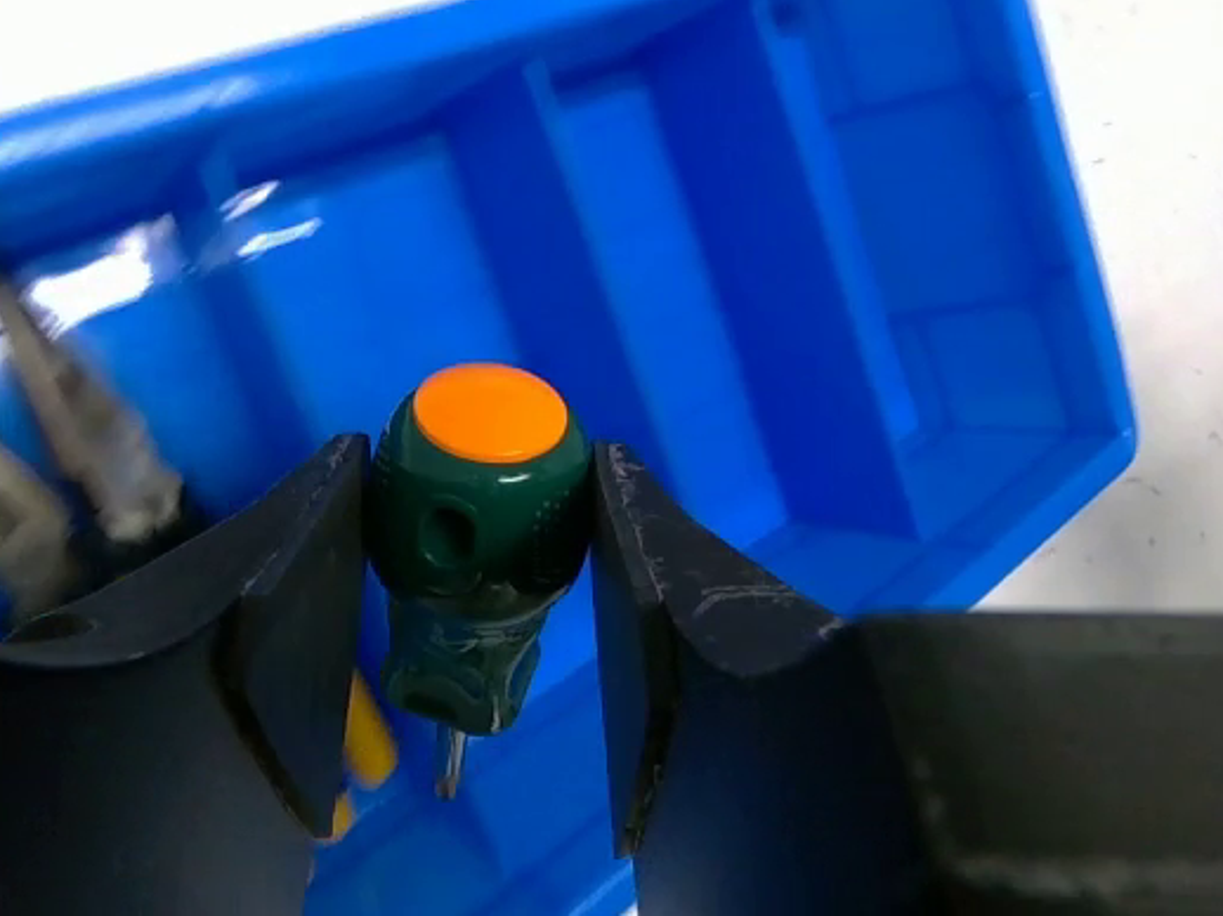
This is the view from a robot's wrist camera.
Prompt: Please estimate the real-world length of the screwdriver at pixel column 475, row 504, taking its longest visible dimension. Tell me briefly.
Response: 60 millimetres or so.

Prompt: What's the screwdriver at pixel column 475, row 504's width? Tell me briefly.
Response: roughly 27 millimetres

